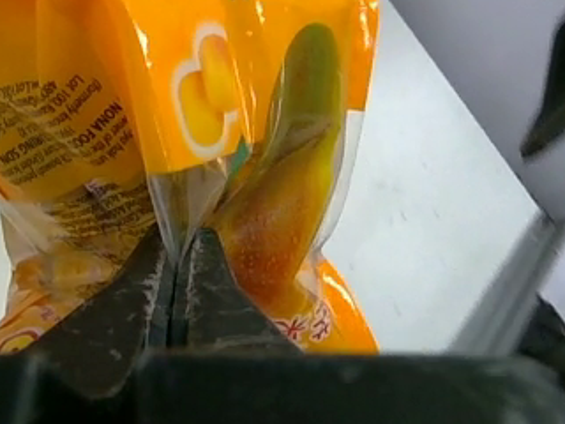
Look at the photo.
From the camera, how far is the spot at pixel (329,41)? 6.2 in
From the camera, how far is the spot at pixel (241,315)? 3.7 in
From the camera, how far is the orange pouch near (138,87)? 4.4 in
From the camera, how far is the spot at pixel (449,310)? 24.8 in
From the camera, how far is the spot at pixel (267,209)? 6.0 in
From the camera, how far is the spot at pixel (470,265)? 26.8 in
